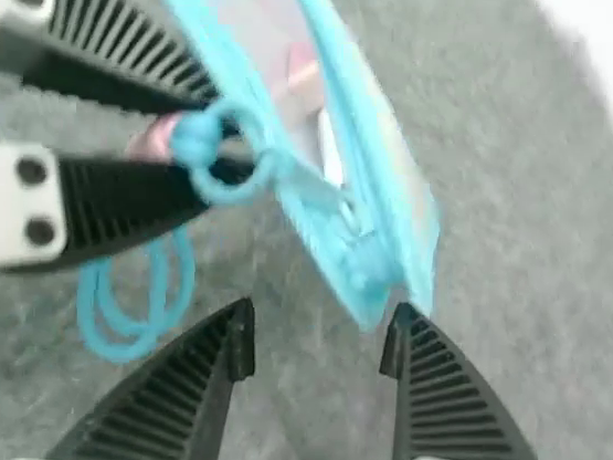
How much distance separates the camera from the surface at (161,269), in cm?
23.9
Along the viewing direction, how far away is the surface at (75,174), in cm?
9.5
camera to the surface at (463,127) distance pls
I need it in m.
0.336
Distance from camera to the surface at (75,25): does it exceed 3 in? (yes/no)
Yes
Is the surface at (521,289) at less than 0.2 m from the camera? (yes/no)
No
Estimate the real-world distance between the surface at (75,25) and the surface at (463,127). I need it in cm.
28.3
